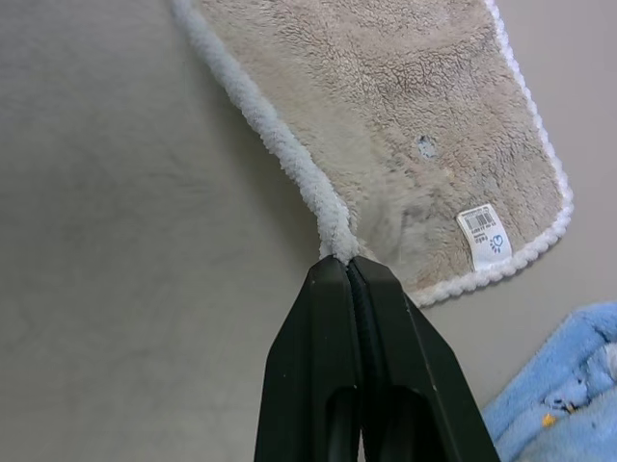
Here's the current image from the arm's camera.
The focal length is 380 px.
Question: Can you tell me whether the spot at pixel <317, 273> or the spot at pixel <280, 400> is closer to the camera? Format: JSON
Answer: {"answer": "spot at pixel <280, 400>"}

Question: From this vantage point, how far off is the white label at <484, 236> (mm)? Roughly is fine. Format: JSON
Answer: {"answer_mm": 169}

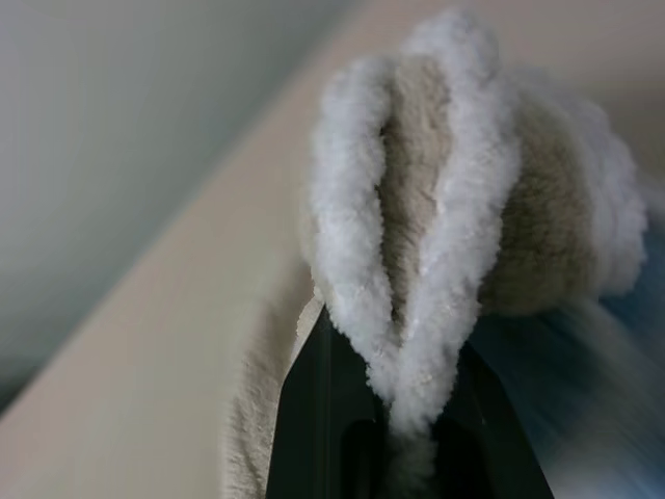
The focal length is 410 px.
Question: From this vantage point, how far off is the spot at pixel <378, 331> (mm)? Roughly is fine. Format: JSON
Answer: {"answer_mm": 62}

